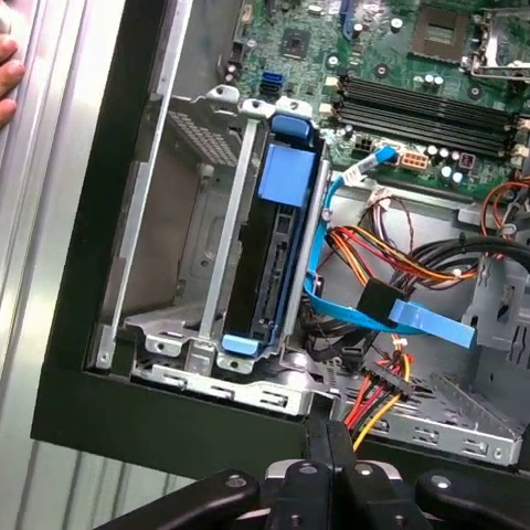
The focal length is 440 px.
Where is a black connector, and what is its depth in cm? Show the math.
Position in the image: (392, 381)
Edges: (362, 365), (411, 394)
Span in the image = √((411 - 362)² + (394 - 365)²) = 57 px
Physical span ≈ 2.4 cm
Depth = focal length × physical span / span in the image = 440 × 2.4 / 57 = 18.5 cm
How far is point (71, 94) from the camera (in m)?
0.371
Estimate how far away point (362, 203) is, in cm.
35.6
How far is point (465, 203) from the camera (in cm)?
35.2
